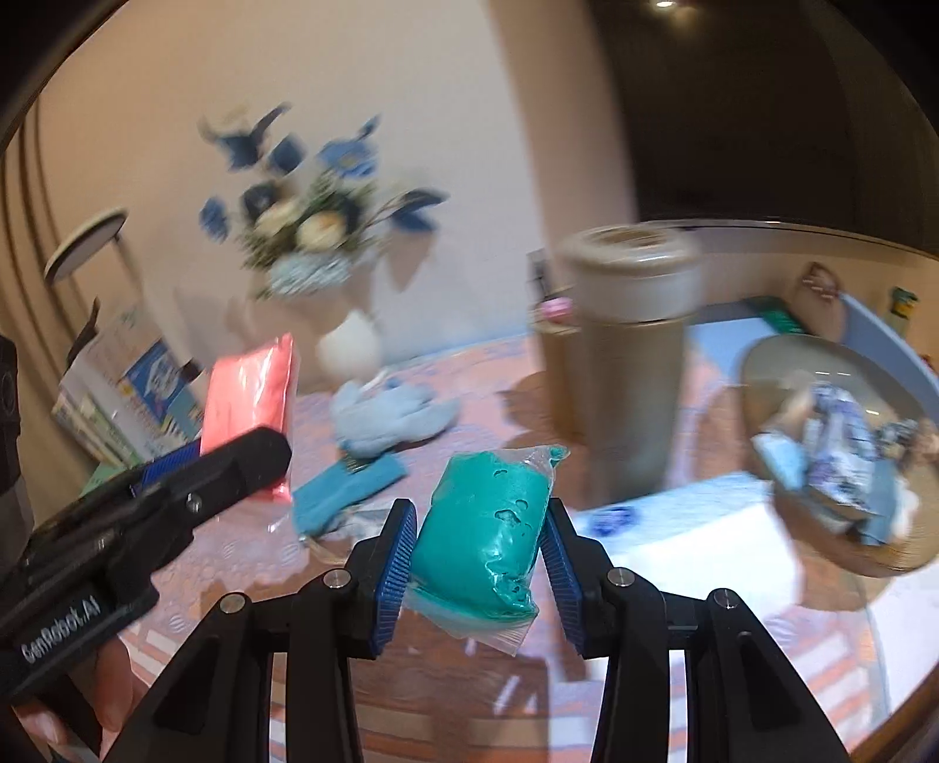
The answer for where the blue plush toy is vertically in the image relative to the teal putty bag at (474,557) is up.
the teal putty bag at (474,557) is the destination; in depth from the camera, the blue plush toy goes closer
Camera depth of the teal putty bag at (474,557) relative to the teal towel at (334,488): closer.
